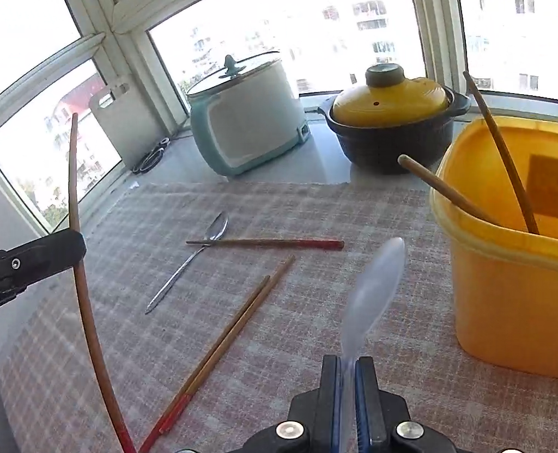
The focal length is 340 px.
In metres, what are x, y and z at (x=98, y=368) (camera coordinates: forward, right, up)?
(0.145, -0.097, -0.067)

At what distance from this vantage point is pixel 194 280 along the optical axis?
1.265 ft

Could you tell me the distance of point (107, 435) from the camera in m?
0.27

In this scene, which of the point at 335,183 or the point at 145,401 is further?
the point at 335,183

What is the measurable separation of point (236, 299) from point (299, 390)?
12.6 centimetres

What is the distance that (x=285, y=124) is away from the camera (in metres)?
0.51

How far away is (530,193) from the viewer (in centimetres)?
18.5

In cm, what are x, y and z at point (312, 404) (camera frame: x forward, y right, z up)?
(8.6, 0.8, -5.0)

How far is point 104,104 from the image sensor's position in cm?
72.2

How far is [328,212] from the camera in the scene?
38.1cm

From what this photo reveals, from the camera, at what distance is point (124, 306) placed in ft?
1.34

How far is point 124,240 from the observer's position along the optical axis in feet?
1.78

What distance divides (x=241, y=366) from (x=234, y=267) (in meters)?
0.13

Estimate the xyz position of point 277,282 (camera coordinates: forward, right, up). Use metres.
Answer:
(0.331, -0.002, -0.056)

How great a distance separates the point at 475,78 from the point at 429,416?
0.50 m

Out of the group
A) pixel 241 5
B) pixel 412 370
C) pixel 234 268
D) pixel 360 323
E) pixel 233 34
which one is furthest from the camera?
pixel 233 34

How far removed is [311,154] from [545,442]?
1.524 feet

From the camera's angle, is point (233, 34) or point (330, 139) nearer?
point (330, 139)

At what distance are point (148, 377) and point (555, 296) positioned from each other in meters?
0.35

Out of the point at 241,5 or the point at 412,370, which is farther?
the point at 241,5

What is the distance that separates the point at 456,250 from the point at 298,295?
0.619 feet

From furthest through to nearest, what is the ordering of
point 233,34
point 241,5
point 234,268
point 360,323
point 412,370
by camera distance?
point 233,34 > point 241,5 > point 234,268 > point 412,370 > point 360,323

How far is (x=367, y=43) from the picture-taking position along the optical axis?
509 mm
